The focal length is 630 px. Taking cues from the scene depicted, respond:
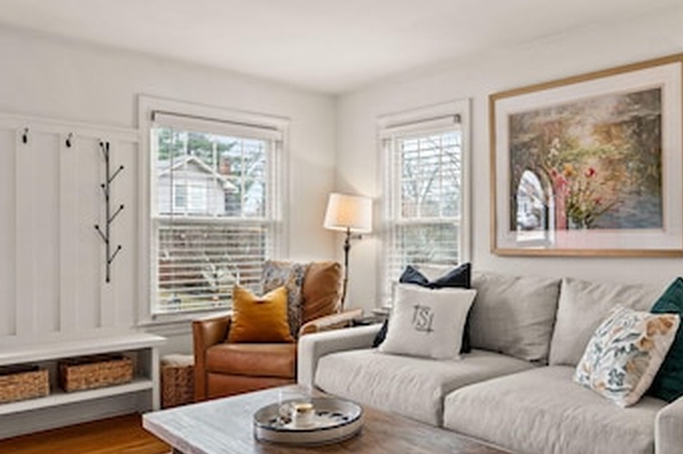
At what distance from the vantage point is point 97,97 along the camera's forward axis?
4.36 meters

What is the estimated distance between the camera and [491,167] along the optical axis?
160 inches

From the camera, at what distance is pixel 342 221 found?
481 cm

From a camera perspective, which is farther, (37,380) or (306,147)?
(306,147)

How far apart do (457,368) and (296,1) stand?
2071mm

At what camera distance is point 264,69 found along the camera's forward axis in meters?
4.78

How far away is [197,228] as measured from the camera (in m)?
4.79

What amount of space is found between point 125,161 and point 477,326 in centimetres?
257

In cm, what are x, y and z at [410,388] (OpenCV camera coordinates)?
(33, 76, 292)

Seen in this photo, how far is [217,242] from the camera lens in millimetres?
4885

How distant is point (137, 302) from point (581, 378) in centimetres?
307

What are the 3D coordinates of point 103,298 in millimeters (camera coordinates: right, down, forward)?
(-1512, 466, 4355)

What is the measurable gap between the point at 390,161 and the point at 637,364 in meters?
2.95

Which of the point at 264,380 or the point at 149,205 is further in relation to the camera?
the point at 149,205

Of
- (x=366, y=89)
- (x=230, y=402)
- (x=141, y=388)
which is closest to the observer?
(x=230, y=402)

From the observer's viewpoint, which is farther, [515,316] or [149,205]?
[149,205]

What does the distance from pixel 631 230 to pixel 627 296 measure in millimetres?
483

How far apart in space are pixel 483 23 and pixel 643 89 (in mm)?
984

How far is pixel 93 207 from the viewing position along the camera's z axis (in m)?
4.33

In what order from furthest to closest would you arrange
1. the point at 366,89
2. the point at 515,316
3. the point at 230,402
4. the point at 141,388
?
1. the point at 366,89
2. the point at 141,388
3. the point at 515,316
4. the point at 230,402

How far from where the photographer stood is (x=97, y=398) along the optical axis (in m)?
4.27

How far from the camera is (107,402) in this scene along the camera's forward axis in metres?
4.36

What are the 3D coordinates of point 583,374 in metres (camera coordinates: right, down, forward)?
(1.02, 0.62, 2.54)
